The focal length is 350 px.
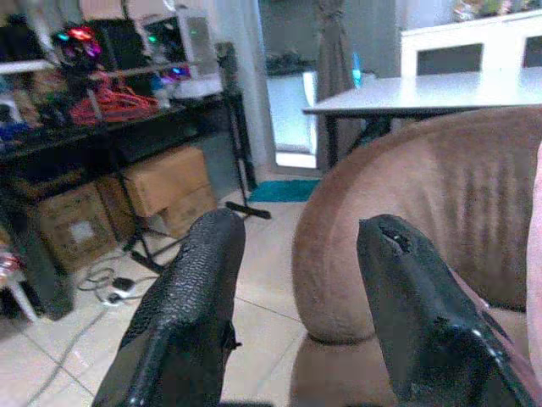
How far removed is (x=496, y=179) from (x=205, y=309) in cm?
74.7

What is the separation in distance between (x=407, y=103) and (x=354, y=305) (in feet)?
1.911

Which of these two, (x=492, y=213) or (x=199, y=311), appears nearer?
(x=199, y=311)

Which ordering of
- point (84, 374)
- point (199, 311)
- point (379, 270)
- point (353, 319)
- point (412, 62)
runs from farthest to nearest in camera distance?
point (412, 62), point (84, 374), point (353, 319), point (379, 270), point (199, 311)

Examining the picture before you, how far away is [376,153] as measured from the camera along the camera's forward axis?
71.8 cm

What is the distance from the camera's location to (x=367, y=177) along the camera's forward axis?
0.676 meters

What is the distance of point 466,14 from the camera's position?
1.564 m

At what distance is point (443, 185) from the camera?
2.257 feet

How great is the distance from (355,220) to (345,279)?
4.26 inches

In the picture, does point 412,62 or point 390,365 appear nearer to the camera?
point 390,365

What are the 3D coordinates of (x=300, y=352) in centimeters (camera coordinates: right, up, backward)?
(4.8, -29.8, -69.2)

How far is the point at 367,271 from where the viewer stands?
93 mm

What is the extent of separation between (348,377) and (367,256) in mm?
580

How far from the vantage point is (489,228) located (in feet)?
2.195

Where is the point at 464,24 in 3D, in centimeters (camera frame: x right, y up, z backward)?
(69.8, 66.1, -129.0)

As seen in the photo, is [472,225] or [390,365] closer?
[390,365]

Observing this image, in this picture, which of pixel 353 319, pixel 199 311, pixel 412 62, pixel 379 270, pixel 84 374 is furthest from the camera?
pixel 412 62

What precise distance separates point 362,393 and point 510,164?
497 mm

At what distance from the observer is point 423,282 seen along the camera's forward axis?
0.218ft

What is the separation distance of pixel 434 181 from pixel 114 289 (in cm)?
129.5

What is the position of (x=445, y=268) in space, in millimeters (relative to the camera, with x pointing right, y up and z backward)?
(34, -13, -70)

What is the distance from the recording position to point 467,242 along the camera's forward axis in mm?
684

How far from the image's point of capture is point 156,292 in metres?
0.067
